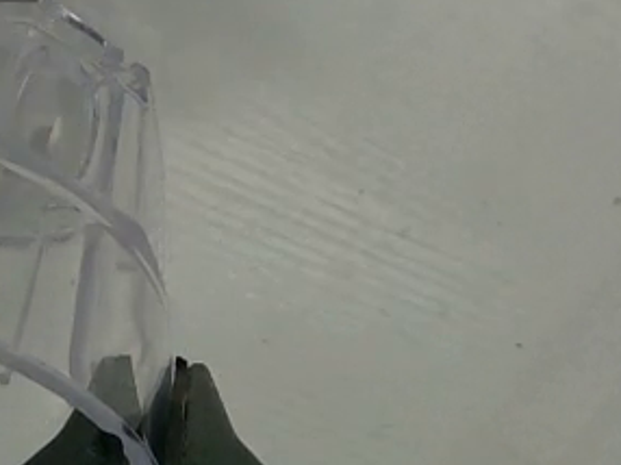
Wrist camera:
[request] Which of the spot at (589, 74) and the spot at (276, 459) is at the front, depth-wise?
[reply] the spot at (589, 74)
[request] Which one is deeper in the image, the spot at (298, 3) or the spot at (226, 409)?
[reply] the spot at (226, 409)
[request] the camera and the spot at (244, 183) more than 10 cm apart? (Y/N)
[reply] Y
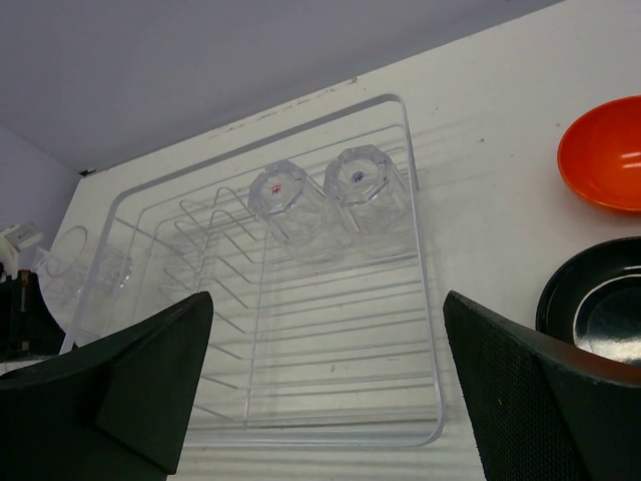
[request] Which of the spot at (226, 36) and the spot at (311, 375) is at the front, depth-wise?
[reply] the spot at (311, 375)
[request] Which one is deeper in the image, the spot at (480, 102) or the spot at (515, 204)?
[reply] the spot at (480, 102)
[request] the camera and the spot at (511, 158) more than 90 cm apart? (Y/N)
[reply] N
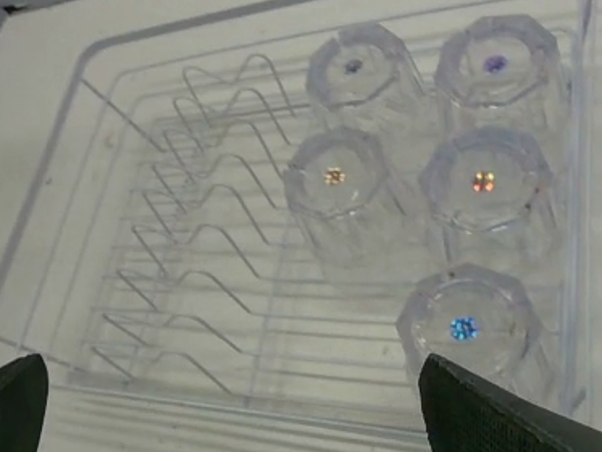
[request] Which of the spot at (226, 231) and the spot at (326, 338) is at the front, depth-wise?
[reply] the spot at (326, 338)
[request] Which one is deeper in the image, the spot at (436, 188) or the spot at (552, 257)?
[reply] the spot at (552, 257)
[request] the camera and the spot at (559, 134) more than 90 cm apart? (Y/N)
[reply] N
